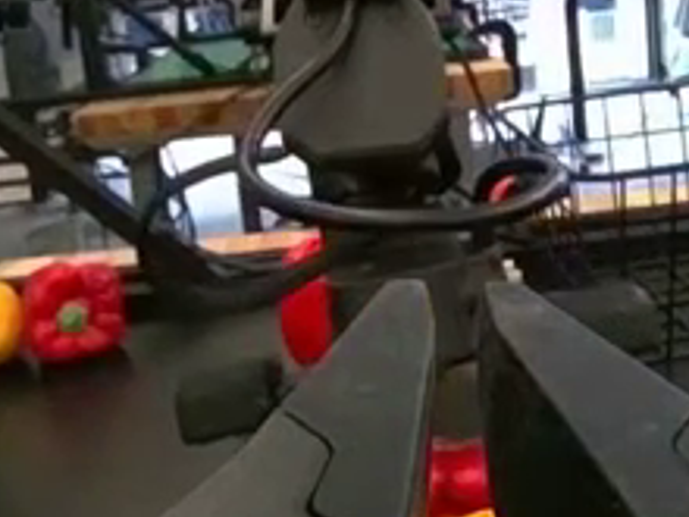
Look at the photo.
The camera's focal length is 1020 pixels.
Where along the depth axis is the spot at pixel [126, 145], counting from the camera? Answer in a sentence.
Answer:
Seen from the camera, the spot at pixel [126, 145] lies at a depth of 173.2 cm.
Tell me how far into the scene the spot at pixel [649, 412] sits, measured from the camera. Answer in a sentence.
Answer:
By my estimate, the spot at pixel [649, 412] is 7.6 cm from the camera.
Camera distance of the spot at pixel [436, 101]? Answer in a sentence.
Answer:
Seen from the camera, the spot at pixel [436, 101] lies at a depth of 33.8 cm.
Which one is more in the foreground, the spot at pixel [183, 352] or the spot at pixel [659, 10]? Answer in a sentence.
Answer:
The spot at pixel [183, 352] and the spot at pixel [659, 10] differ in depth, and the closer of them is the spot at pixel [183, 352].
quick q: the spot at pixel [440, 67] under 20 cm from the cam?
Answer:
nope
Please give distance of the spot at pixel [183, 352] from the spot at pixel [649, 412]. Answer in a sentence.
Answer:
The spot at pixel [183, 352] and the spot at pixel [649, 412] are 63.5 cm apart.
